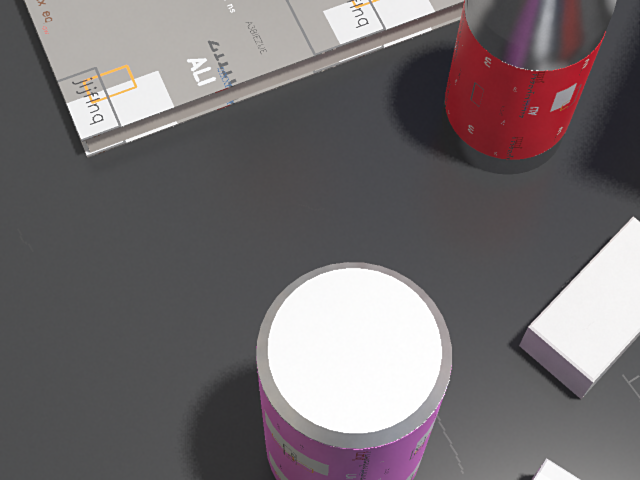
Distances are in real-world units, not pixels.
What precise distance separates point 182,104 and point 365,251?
0.109 m

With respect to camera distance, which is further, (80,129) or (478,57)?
(80,129)

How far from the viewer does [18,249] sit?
21.85 inches

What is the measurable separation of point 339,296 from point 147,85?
200mm

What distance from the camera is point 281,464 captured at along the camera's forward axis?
0.468 meters

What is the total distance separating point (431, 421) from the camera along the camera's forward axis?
0.419m

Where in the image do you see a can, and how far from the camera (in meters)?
(351, 374), 0.405 meters

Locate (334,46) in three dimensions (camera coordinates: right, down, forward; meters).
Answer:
(0.007, -0.092, 0.582)

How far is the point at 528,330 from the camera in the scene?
51.8 centimetres

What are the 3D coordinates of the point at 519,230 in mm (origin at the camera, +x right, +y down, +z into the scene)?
(91, -4, 562)

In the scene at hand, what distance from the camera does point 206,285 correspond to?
1.800 feet

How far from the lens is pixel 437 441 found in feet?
1.708

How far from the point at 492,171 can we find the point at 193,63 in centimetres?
14.9

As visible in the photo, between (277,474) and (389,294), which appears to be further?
(277,474)

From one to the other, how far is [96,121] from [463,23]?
6.90 inches

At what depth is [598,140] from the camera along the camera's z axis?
581 mm

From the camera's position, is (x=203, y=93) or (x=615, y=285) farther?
(x=203, y=93)

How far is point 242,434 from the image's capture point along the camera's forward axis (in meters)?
0.521
